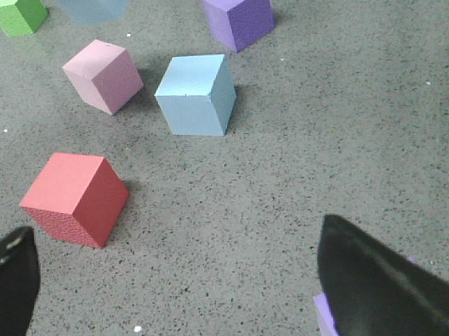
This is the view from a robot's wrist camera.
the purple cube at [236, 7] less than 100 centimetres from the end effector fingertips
Yes.
